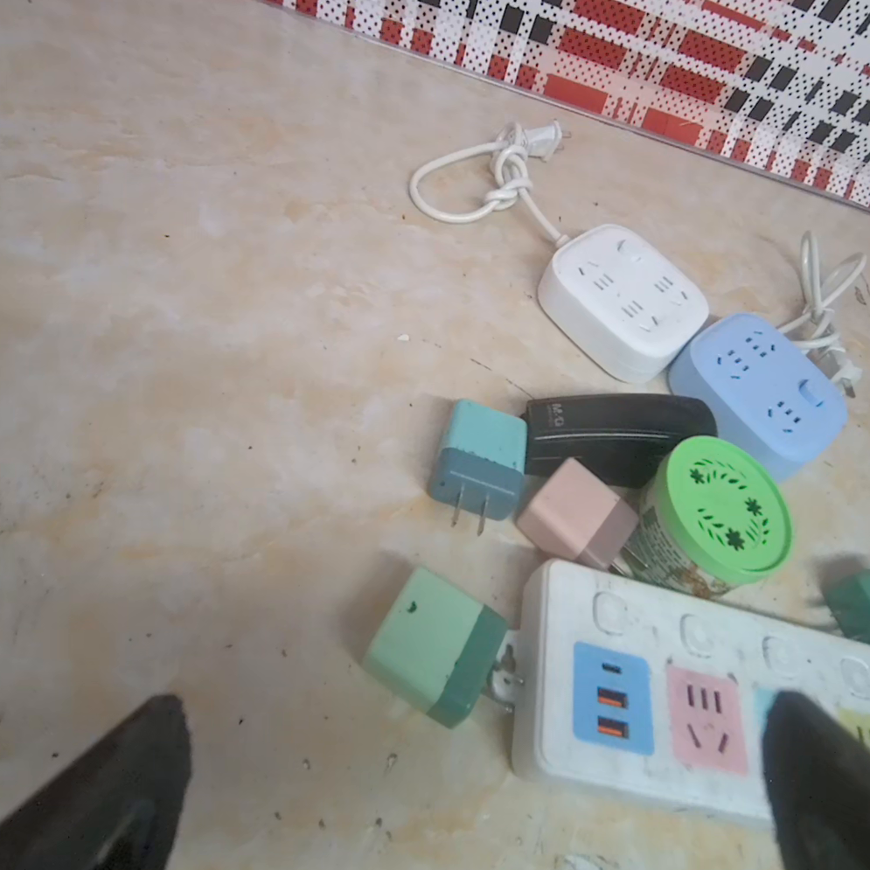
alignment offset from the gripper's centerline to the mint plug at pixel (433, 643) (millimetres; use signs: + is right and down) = (-14, 95)
